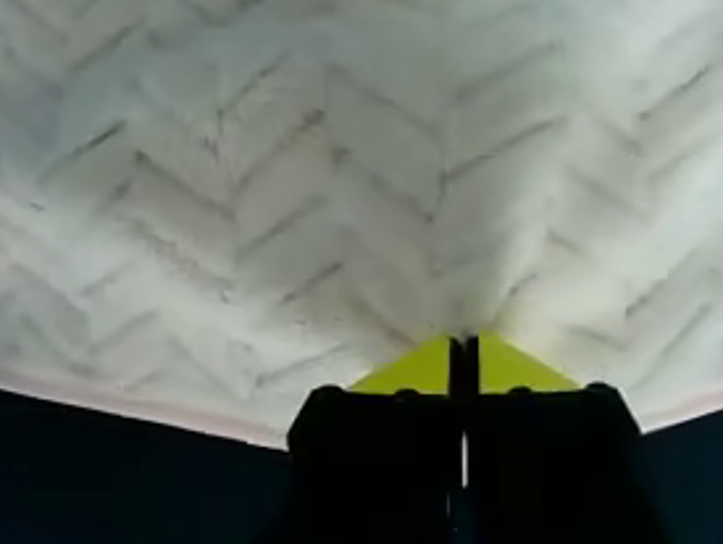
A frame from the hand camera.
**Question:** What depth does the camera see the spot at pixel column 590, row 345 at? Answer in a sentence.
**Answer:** The camera is 5.4 inches from the spot at pixel column 590, row 345.

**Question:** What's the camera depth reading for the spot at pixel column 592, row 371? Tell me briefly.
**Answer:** Maybe 5.4 inches.

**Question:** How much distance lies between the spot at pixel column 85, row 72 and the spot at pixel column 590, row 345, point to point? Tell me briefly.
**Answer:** Looks like 6.1 inches.

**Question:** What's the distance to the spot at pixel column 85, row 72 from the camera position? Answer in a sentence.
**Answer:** The spot at pixel column 85, row 72 sits about 5.3 inches away.

